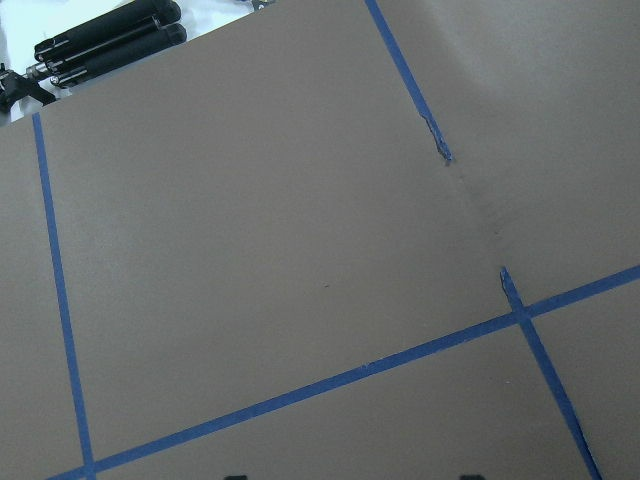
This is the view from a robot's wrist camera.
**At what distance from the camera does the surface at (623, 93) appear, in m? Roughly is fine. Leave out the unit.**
0.41

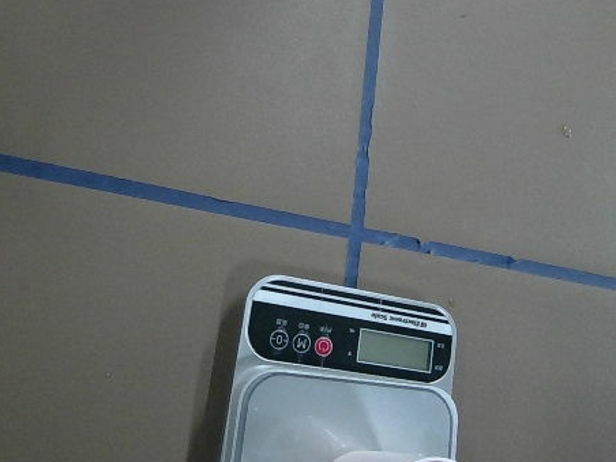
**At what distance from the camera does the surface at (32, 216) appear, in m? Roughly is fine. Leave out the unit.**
0.36

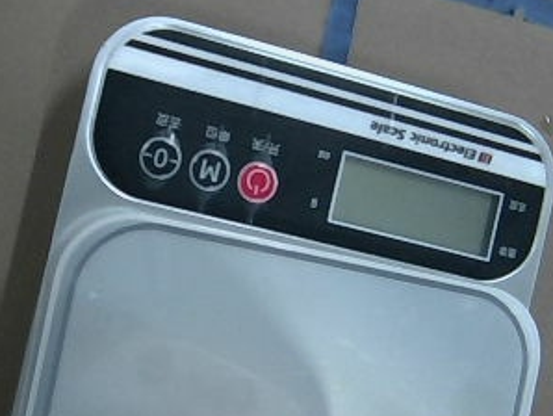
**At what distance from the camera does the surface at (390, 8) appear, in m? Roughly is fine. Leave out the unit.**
0.29

